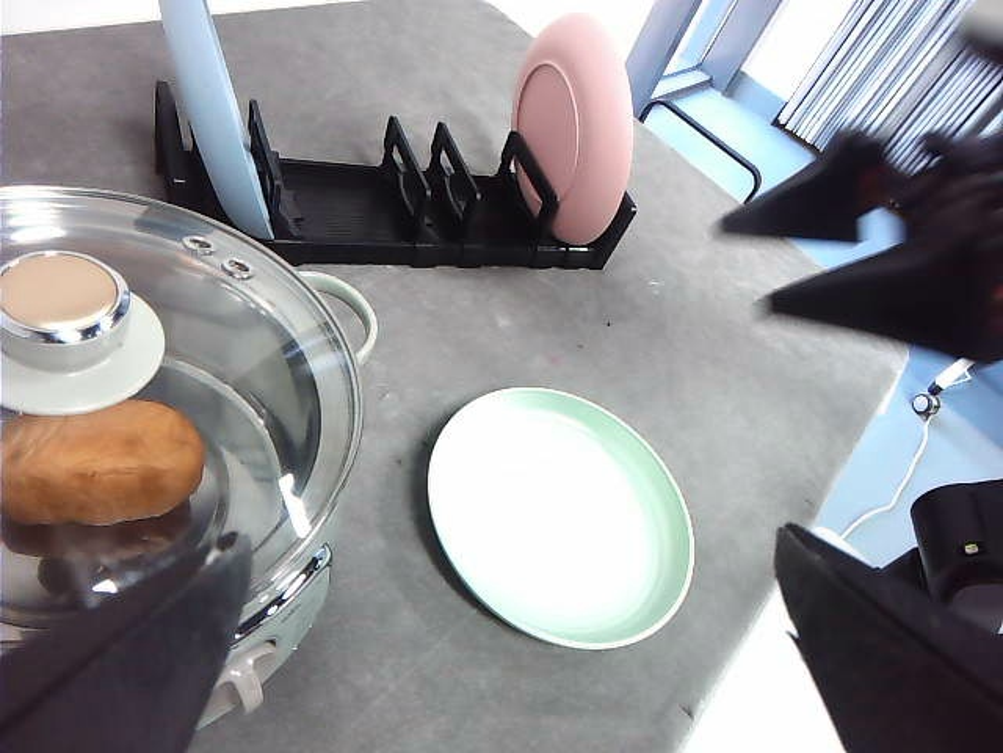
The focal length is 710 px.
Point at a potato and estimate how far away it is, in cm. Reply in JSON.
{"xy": [116, 463], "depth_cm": 32.8}
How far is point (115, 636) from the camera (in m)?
0.086
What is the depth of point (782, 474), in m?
0.647
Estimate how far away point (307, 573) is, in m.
0.311
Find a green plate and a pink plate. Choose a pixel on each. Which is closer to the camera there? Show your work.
Green plate: at (561, 518), depth ≈ 52.5 cm
Pink plate: at (572, 113), depth ≈ 60.5 cm
Depths: 52.5 < 60.5
Closer: green plate
